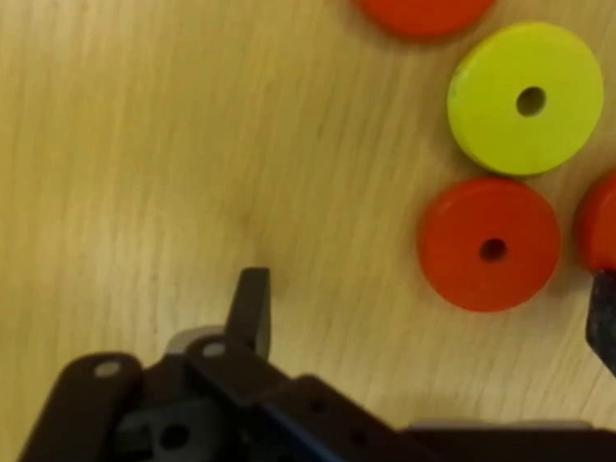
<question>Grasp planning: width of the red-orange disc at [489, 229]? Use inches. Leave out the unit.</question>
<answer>1.5</answer>
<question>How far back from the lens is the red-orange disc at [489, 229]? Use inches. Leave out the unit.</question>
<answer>6.0</answer>
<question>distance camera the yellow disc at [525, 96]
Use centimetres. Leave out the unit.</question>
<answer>14.7</answer>
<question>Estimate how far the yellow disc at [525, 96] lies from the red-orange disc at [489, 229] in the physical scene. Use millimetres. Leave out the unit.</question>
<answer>34</answer>
